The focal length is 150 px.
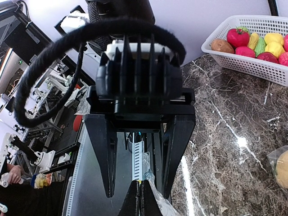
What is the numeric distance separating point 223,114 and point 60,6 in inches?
28.86

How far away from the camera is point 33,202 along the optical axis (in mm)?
644

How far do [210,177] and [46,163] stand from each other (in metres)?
0.926

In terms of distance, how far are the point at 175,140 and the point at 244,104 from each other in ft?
1.196

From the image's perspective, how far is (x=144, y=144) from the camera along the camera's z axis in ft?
1.707

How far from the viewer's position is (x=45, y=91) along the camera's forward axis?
339.3cm

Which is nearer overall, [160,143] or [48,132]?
[160,143]

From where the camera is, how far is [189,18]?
547mm

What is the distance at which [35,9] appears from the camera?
0.479 metres

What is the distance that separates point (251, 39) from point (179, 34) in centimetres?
30.2

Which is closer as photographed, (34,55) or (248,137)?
(248,137)

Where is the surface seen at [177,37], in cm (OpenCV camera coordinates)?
(16.5, -30.6, 60.7)

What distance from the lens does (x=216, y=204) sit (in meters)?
0.269

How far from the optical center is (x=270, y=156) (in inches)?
9.77

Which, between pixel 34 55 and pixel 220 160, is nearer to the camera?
pixel 220 160

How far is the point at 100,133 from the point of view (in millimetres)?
122

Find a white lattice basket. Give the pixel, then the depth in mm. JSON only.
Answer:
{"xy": [252, 67], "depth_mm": 353}

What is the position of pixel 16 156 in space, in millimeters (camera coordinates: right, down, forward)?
(-2520, 993, 2356)
